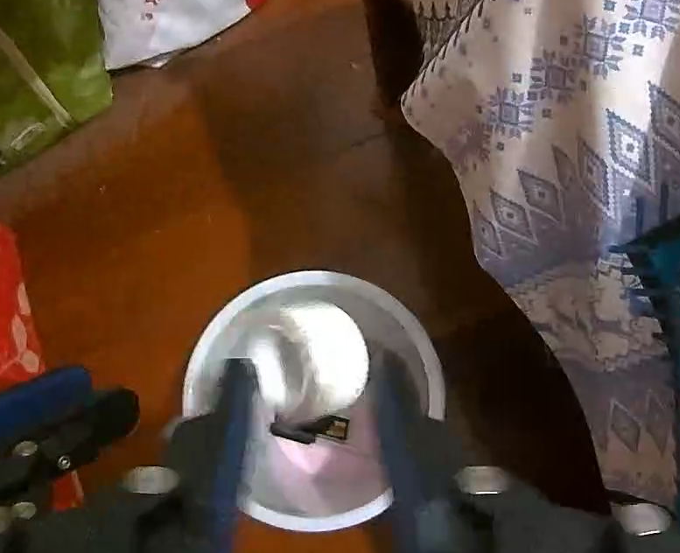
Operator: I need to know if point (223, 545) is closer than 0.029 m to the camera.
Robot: no
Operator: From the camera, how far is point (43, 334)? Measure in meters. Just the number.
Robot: 0.620
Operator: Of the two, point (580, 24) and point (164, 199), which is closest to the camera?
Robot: point (580, 24)
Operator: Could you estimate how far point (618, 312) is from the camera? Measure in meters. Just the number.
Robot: 0.184
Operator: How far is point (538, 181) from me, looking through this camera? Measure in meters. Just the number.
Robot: 0.191
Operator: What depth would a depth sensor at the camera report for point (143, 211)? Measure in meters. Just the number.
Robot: 0.646
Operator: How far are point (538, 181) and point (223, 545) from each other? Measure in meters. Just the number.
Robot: 0.167
